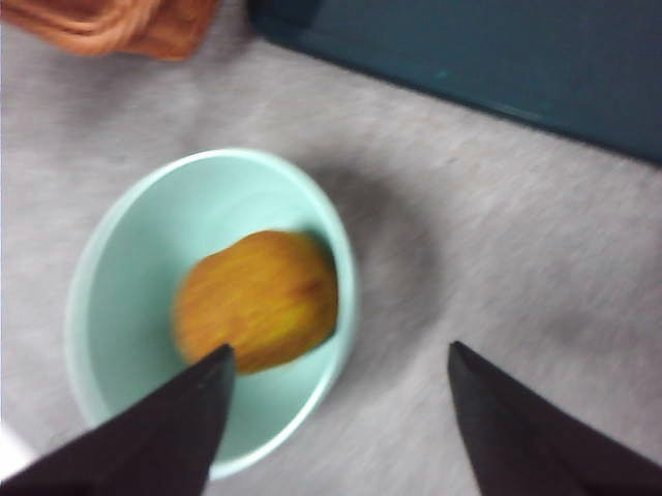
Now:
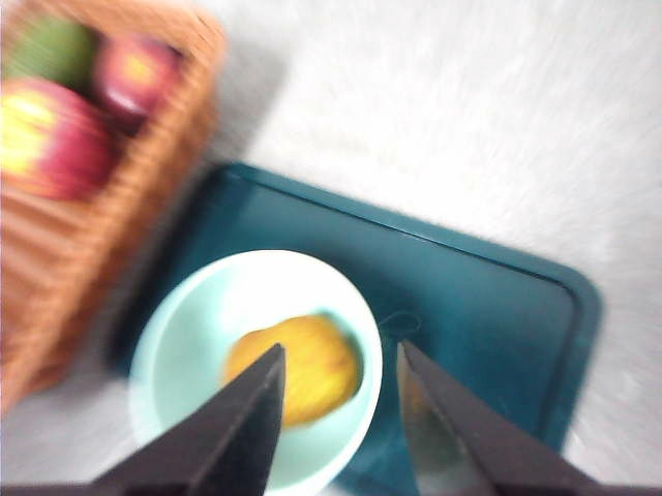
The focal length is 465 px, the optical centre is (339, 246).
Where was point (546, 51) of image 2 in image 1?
out of view
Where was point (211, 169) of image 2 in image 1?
out of view
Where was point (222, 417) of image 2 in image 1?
on the gripper
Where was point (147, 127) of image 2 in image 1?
out of view
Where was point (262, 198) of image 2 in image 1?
out of view
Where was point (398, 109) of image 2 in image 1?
out of view
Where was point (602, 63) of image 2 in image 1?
out of view
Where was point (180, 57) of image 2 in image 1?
out of view
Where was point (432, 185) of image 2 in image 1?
out of view
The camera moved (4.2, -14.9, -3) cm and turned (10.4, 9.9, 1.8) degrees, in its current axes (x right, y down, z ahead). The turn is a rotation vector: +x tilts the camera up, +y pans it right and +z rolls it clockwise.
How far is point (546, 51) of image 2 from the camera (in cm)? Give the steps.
Match in image 1: out of view, so can't triangulate
Depth ≈ 32.5 cm
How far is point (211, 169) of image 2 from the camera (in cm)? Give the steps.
Match in image 1: out of view, so can't triangulate
Depth ≈ 33.6 cm
